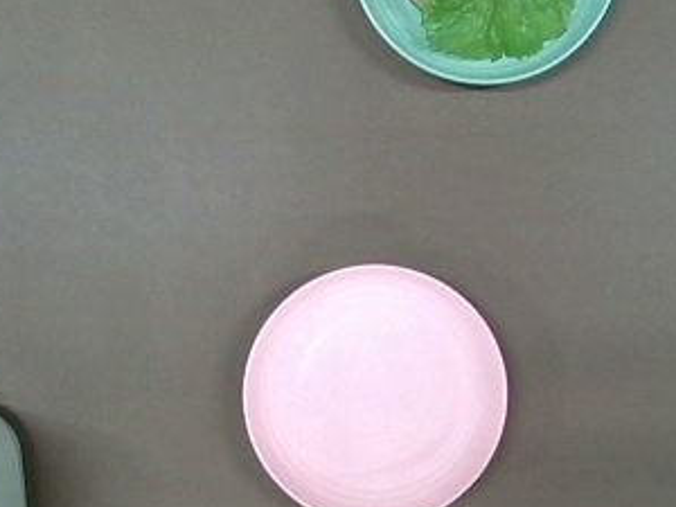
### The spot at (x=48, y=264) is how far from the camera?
0.677 meters.

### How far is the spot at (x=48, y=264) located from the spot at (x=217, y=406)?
0.169 meters.

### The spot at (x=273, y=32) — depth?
0.669 meters.

